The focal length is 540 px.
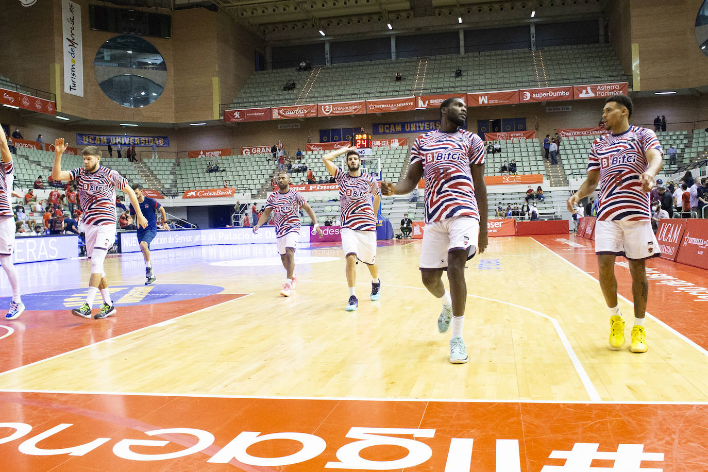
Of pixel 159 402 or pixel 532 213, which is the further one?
pixel 532 213

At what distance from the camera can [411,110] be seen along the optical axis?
33.4 m

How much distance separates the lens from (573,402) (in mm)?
3086

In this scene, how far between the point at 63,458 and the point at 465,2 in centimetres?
3663

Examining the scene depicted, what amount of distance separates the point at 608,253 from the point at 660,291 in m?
3.70

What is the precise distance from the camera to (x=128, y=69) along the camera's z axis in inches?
1371

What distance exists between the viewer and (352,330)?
550 cm

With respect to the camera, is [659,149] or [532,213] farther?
[532,213]

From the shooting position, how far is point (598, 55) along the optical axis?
34250 millimetres

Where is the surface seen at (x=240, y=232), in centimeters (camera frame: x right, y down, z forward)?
(-536, -16, 2575)

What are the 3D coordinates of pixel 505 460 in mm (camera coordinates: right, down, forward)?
(654, 973, 2350)

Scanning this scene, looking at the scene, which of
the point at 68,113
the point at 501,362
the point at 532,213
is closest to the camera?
the point at 501,362

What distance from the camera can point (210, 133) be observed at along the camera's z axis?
126 ft

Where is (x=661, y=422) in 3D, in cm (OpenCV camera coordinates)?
(155, 94, 273)

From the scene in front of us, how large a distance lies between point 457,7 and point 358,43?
7531 millimetres

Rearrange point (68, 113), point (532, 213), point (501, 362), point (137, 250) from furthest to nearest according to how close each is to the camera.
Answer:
1. point (68, 113)
2. point (532, 213)
3. point (137, 250)
4. point (501, 362)

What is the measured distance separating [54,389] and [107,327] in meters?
2.40

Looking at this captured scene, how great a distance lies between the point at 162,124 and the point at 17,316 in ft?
108

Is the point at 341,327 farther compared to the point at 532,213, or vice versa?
the point at 532,213

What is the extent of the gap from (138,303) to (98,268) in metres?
1.35

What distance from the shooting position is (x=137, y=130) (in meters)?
37.2

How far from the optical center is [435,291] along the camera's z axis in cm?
475

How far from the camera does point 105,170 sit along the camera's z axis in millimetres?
6824
